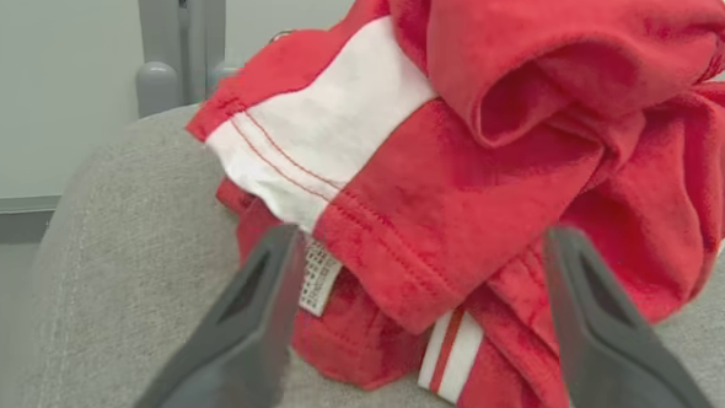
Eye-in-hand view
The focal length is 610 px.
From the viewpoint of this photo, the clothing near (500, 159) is 6.8 inches away.
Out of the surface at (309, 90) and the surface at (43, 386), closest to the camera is the surface at (309, 90).
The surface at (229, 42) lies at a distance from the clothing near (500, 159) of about 19.3 inches.
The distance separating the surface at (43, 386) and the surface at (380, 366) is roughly 5.0 inches.
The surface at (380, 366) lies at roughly 7.9 inches from the camera.
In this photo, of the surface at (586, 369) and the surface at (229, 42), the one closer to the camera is the surface at (586, 369).
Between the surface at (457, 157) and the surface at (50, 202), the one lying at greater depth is the surface at (50, 202).
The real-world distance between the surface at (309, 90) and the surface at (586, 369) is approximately 5.2 inches.
